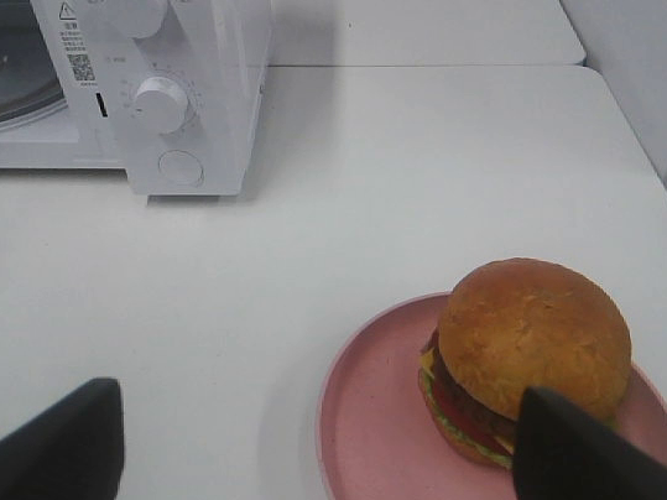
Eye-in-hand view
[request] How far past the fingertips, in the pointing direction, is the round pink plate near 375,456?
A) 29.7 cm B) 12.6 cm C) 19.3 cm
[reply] C)
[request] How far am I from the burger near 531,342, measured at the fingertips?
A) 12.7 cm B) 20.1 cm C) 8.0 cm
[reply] B)
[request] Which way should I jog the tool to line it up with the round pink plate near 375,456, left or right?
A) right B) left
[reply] A)
